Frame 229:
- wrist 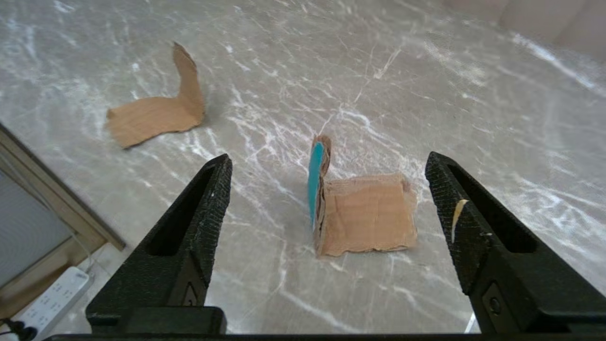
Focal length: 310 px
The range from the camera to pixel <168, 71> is 32.1 cm.
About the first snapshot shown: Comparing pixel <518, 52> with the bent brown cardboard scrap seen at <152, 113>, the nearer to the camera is the bent brown cardboard scrap seen at <152, 113>.
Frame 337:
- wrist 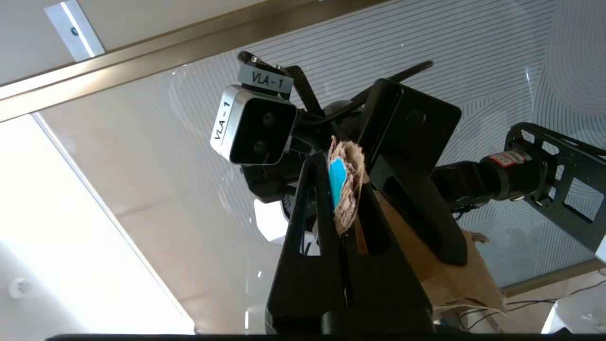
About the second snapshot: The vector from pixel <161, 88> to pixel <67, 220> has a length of 45.3 cm.
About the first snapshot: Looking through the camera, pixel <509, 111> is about 31.7 cm away.
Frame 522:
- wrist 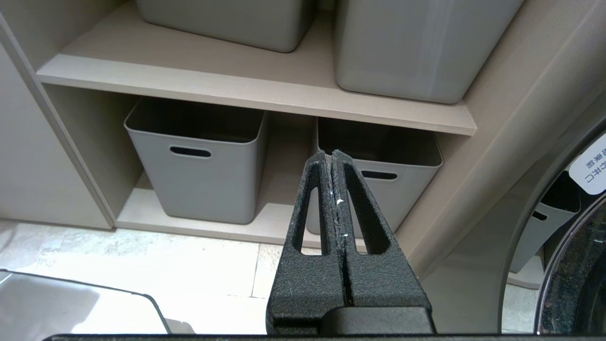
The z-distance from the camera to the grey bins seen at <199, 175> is 64.7 cm.
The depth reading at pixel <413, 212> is 72.9 cm.
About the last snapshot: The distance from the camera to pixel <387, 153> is 85.1 cm.
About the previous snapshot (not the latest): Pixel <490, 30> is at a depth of 64.9 cm.
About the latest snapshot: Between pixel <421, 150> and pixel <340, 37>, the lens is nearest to pixel <340, 37>.
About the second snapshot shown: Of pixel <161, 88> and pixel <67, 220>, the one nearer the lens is pixel <161, 88>.
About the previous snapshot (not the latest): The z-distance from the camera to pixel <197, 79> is 63.0 cm.
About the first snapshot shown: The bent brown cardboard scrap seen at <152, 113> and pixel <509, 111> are 35.8 cm apart.
